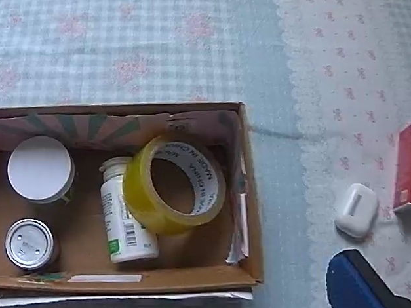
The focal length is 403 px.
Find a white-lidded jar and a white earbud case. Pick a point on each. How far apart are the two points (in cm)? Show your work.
White-lidded jar: pixel (40, 174), depth ≈ 38.7 cm
White earbud case: pixel (356, 209), depth ≈ 39.4 cm
Difference across the image ≈ 33.5 cm
Depth difference = 39.4 - 38.7 = 0.7 cm
Straight-line distance = sqrt(difference across the image^2 + depth difference^2) = sqrt(33.5^2 + 0.7^2) = 33.5 cm
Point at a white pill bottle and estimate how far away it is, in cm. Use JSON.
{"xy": [126, 216], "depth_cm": 37.7}
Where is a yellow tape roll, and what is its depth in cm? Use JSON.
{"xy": [176, 186], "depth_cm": 42.4}
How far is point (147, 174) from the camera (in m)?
0.35
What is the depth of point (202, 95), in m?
0.46
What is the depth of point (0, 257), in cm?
40.5
